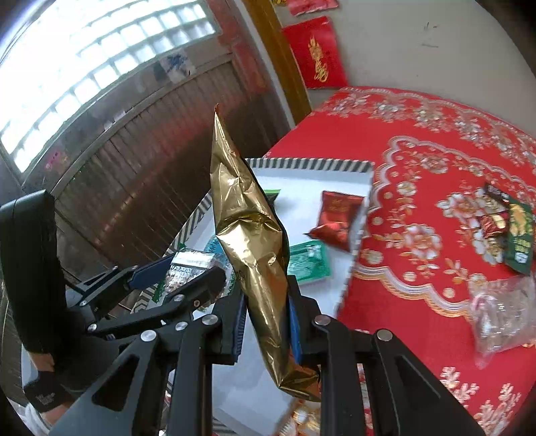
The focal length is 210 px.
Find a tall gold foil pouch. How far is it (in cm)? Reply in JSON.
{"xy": [254, 254], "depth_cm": 10.2}
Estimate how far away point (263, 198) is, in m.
0.11
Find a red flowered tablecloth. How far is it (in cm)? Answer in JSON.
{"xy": [435, 161], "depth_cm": 22.6}
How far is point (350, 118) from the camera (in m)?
0.37
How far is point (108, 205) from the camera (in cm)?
36.4
